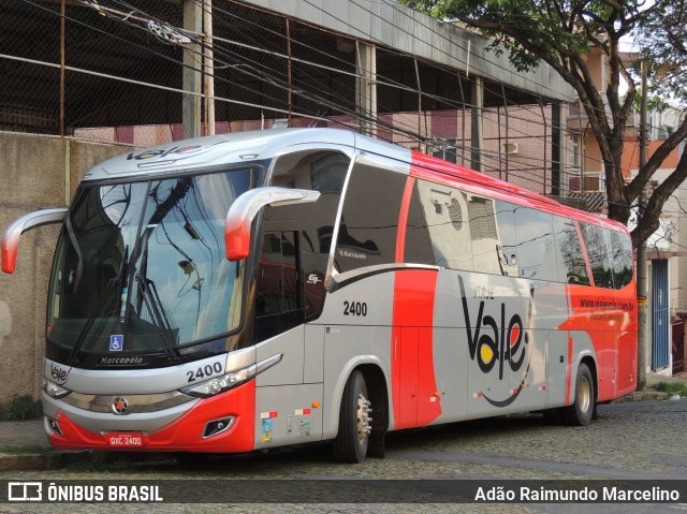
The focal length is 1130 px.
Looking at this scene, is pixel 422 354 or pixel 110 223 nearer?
pixel 110 223

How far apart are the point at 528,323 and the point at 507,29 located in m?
10.9

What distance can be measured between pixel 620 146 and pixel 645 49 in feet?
9.18

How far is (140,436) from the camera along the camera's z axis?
32.6ft

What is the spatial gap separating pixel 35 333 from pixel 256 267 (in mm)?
6175

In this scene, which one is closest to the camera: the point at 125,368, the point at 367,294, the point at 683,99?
the point at 125,368

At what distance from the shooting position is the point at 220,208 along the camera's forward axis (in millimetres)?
10398

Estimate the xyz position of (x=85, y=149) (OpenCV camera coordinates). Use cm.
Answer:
(-363, -151, 1588)

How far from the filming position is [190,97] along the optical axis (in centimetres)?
1806

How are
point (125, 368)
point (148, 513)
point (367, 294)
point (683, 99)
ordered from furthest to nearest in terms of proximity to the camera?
point (683, 99) > point (367, 294) > point (125, 368) > point (148, 513)

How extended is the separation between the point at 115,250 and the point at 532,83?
68.5ft

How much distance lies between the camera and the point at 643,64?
2817 centimetres

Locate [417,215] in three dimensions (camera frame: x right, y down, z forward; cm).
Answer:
(85, -48, 1298)

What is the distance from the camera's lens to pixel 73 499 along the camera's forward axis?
8.62m

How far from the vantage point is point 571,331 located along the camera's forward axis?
17703 millimetres

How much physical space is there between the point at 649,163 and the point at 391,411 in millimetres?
16087

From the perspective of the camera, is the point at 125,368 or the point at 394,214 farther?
the point at 394,214

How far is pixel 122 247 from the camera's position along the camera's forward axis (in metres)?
10.5

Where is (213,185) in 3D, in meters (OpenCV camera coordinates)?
(-1.22, -0.67, 10.55)

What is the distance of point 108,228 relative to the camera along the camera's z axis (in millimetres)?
10773

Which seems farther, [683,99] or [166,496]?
[683,99]

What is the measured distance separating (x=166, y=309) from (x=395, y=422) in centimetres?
326

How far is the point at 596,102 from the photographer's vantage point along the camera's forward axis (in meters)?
26.4
